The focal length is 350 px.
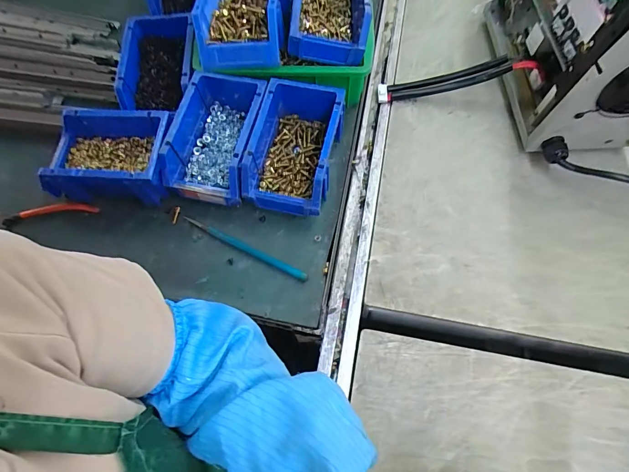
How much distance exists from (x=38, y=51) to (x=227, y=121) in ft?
1.174

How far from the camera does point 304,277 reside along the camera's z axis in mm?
423

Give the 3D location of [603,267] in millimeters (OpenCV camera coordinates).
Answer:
(369, 40, 443)

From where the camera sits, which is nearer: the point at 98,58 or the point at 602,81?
the point at 602,81

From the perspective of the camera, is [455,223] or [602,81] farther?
[455,223]

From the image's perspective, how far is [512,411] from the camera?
1.261ft

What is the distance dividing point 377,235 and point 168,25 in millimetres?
444

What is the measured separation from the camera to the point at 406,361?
1.335 feet

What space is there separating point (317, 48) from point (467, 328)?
1.313 ft

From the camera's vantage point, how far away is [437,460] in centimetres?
37.1

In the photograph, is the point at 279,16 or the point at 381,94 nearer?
the point at 279,16

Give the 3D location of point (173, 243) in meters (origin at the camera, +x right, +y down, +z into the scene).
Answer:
(-0.185, 0.010, 0.456)

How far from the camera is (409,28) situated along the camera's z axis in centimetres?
61.3

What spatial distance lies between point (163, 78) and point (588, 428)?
0.694 m

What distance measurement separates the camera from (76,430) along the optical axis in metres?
0.181

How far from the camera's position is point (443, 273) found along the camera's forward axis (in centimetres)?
44.6

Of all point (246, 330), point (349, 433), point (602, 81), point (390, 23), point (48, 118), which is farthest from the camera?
point (390, 23)

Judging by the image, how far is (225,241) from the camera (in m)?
0.447

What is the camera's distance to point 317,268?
0.431 metres

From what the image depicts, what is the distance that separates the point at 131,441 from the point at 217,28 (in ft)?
1.547

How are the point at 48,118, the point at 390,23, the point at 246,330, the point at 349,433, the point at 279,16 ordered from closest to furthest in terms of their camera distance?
the point at 349,433 < the point at 246,330 < the point at 279,16 < the point at 48,118 < the point at 390,23

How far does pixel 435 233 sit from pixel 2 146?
0.641 metres

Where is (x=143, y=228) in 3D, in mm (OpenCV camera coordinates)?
(-228, -9, 465)
